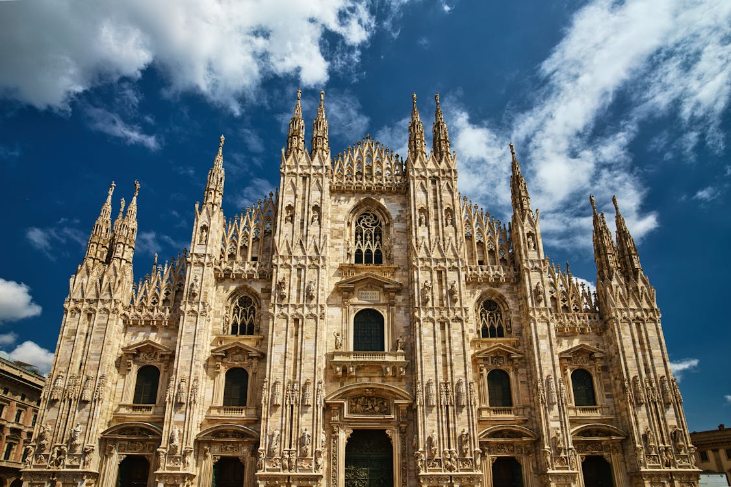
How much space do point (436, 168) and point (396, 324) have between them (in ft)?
33.2

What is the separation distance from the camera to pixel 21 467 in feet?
139

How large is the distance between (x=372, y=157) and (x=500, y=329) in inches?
516

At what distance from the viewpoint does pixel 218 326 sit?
101 feet

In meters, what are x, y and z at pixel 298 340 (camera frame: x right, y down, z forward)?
(-3.48, 5.05, 29.50)

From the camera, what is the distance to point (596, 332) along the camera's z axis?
104 feet

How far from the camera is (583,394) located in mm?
30359

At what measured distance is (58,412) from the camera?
90.4ft

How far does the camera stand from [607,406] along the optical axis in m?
29.8

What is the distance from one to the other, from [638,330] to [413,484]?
14576 mm

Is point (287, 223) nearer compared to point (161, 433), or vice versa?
point (161, 433)

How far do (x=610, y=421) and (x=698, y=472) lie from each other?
4383mm

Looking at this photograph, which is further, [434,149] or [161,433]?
[434,149]

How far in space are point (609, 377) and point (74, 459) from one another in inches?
1072

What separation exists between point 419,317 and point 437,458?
23.2ft

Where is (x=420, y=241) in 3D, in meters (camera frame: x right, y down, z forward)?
(3.16, -0.09, 32.44)

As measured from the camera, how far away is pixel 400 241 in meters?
33.6

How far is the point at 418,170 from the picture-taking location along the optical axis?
34.6 meters

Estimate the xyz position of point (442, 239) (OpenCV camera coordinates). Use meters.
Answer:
(4.40, -0.21, 32.56)

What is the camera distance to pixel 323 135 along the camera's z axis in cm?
3575
